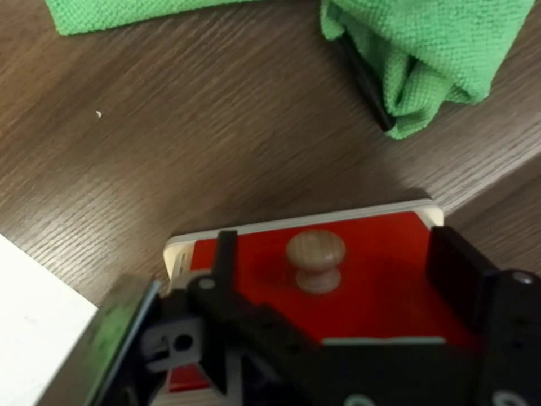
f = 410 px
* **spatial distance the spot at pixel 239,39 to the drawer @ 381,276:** 11.7 cm
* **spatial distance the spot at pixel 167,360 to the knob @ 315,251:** 7.2 cm
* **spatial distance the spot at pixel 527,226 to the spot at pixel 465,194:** 4.2 cm
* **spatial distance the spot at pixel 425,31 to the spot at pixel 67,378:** 15.7 cm
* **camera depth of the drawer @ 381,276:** 16.6 cm
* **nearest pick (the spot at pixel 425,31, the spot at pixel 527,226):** The spot at pixel 425,31
